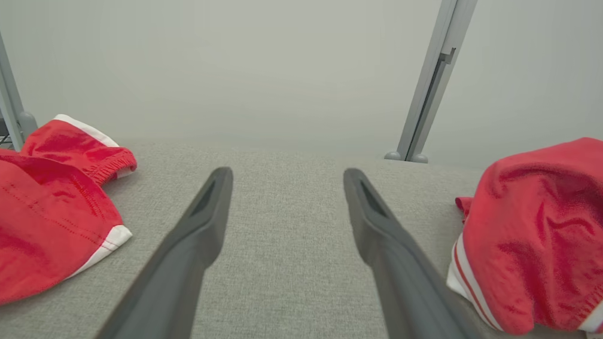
Can you tell me whether the point at x=355, y=326 or the point at x=238, y=57 is closer to the camera? -> the point at x=355, y=326
Which is nearest the camera out of the point at x=179, y=78 and the point at x=541, y=244? -> the point at x=541, y=244
does the point at x=381, y=278 sit further than 1in away from the lens
Reply YES or NO. -> YES
How far is it from the point at x=112, y=299 over to the point at x=179, y=78? -> 22.7in
How far is it from the point at x=381, y=278 over to the point at x=541, y=244? -> 7.3in
Are the camera and the point at x=112, y=299 separated by more than 20in? Reply YES or NO. -> NO
Find the distance between the point at x=54, y=253 and the camera. -> 8.1in
